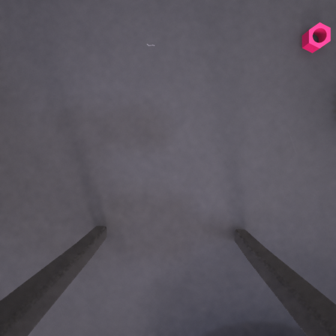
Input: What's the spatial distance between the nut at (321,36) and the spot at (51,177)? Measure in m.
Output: 0.201 m
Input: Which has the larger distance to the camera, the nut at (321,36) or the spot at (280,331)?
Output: the spot at (280,331)
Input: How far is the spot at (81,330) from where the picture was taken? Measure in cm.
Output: 15.8 cm
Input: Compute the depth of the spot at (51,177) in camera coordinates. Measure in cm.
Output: 14.4 cm
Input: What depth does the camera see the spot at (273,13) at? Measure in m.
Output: 0.128 m
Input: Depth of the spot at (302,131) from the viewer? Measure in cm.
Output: 13.6 cm
